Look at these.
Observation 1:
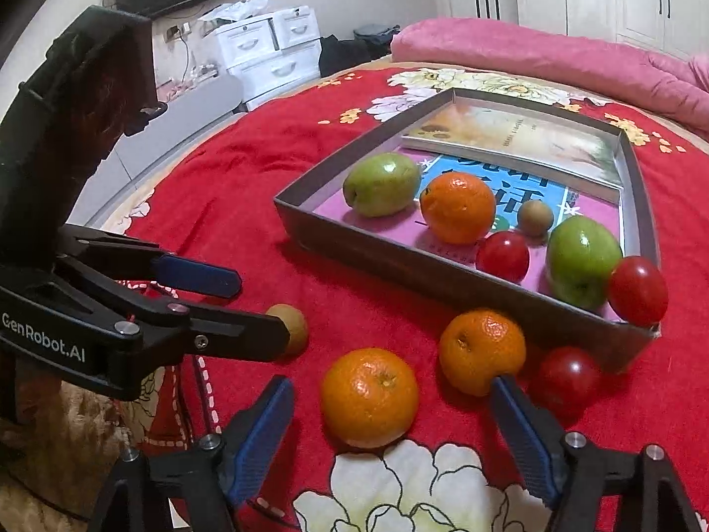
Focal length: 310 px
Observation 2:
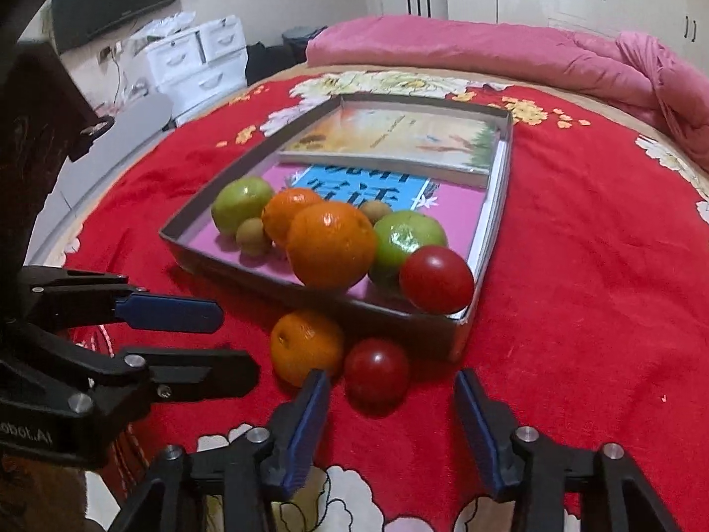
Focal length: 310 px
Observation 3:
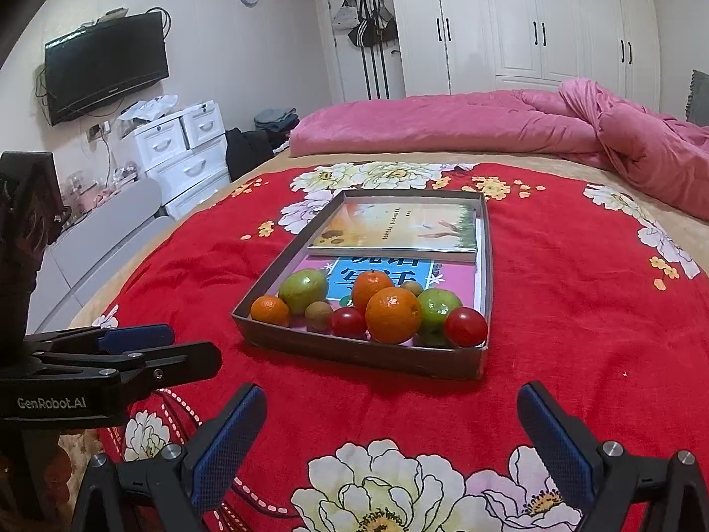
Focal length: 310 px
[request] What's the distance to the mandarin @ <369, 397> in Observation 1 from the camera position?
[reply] I'd estimate 10.8 centimetres.
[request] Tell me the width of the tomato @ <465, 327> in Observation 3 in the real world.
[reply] Approximately 3.0 centimetres.
